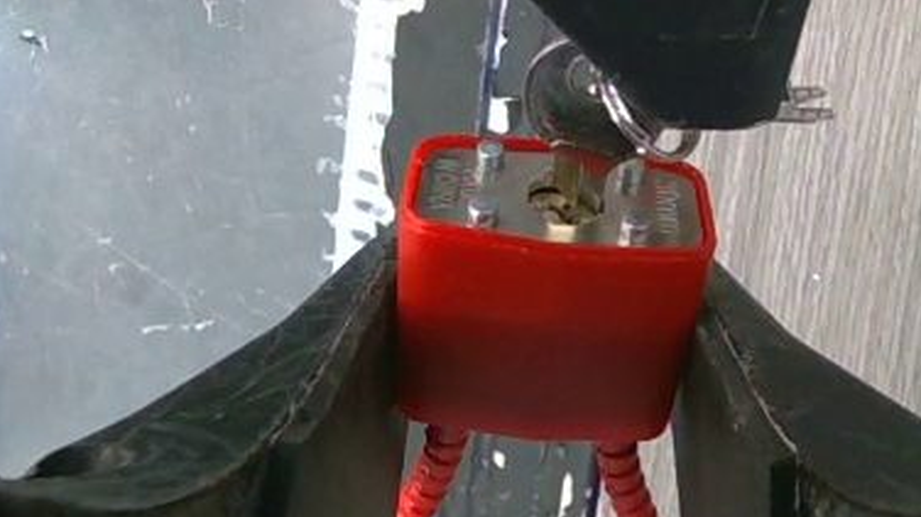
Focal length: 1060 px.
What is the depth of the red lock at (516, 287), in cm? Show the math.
Physical size: about 3.2 cm
Edge pixels: (399, 270), (697, 313)
Size in the image = sqrt((697 - 399)^2 + (313 - 270)^2) = 301 px
Depth = focal length * physical size / size in the image = 1060 * 3.2 / 301 = 11.3 cm
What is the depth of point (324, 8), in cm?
39.7
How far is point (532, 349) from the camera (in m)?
0.116
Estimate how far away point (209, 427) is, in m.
0.084
